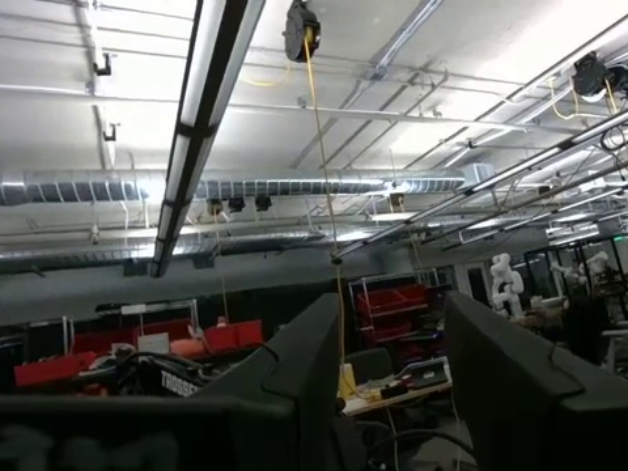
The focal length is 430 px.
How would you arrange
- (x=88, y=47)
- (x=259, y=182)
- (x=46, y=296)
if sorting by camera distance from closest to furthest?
(x=88, y=47)
(x=259, y=182)
(x=46, y=296)

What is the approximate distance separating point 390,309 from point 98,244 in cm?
350.7

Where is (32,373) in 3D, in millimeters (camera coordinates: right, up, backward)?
(-1468, -723, -2318)

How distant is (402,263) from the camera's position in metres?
5.703

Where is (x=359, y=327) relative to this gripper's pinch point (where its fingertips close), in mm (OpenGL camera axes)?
(557, -1141, -5172)

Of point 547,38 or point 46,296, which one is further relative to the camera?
point 46,296

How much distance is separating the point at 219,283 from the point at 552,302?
12.527ft

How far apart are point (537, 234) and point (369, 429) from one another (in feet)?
19.118

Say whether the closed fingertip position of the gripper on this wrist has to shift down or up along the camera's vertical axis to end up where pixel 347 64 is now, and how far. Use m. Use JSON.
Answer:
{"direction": "up", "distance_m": 1.265}

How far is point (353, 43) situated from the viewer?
287.0 cm

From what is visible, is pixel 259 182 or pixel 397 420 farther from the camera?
pixel 259 182

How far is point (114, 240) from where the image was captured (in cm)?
496.9

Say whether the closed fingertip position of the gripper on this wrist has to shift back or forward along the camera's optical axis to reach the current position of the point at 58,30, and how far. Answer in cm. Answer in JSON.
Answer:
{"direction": "forward", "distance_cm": 235.1}

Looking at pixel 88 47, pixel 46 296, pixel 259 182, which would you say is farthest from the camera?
pixel 46 296

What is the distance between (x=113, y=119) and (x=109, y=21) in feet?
3.311

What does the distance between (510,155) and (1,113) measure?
5.018 m

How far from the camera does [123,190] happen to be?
3705 mm

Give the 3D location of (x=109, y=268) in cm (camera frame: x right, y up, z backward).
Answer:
(-248.0, -40.8, -535.1)

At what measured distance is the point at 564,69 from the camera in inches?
139.38

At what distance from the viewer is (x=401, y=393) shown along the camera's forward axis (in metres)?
2.472

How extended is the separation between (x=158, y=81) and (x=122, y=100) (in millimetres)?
269

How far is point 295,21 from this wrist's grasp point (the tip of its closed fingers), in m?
2.610

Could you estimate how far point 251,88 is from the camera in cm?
320.3

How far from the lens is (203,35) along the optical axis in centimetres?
150.2

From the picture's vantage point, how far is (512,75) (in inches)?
138.73

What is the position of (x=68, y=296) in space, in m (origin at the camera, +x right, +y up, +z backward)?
(-2.856, -0.713, -5.167)

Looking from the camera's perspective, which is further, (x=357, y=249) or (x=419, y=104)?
(x=357, y=249)
